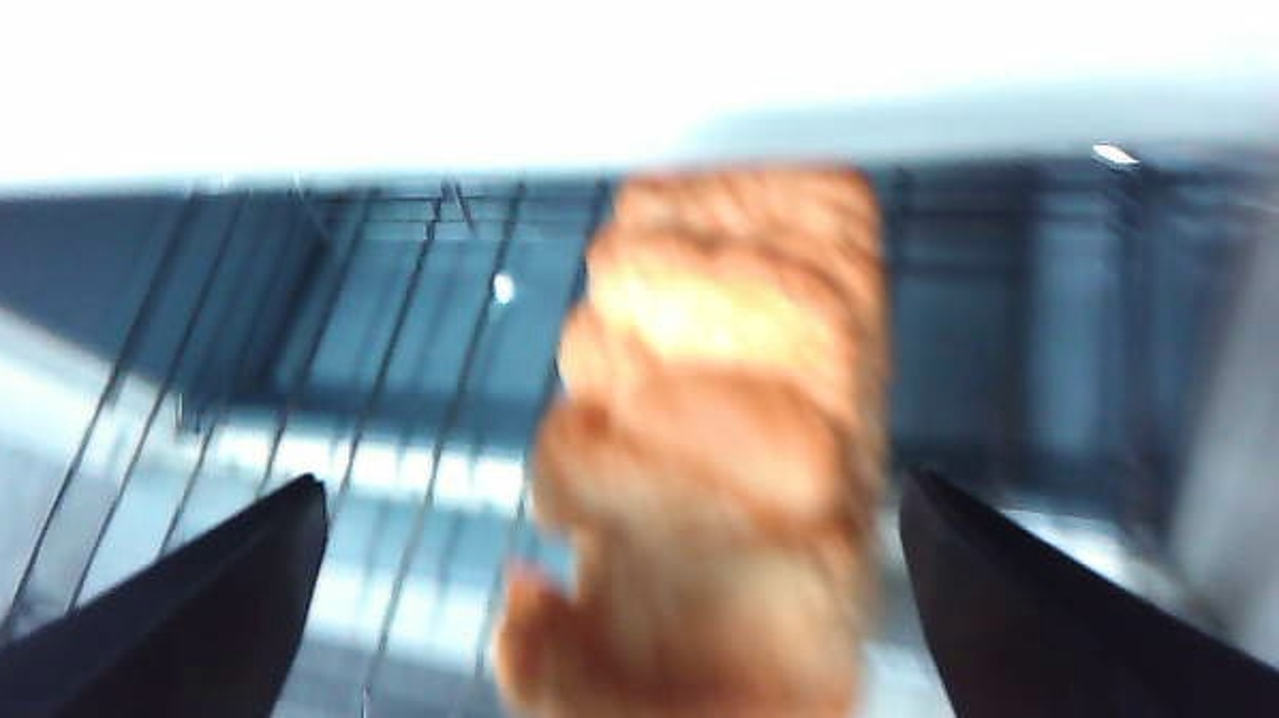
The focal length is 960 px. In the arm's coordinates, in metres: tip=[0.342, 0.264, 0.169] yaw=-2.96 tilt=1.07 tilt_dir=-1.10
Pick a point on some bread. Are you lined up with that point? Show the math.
Bread: at (713, 466)
Going straight down, the gripper lands at: (677, 548)
Offset right in the picture ≈ 0.006 m
Offset up in the picture ≈ 0.011 m
Picture right, in the arm's axes = (cos(yaw), sin(yaw)) = (cos(-2.96), sin(-2.96)) = (-0.984, -0.181)
Picture up, in the arm's axes = (-sin(yaw), cos(yaw)) = (0.181, -0.984)
Move = offset right · picture right + offset up · picture up = 0.006 · (-0.984, -0.181) + 0.011 · (0.181, -0.984) = (-0.004, -0.012) m
Target = tip + move = (0.342, 0.264) + (-0.004, -0.012) = (0.338, 0.252) m
Length of the move = √((-0.004)² + (-0.012)²) = 0.013 m
Lined up (within 0.02 m)? 0.013 < 0.02, so yes
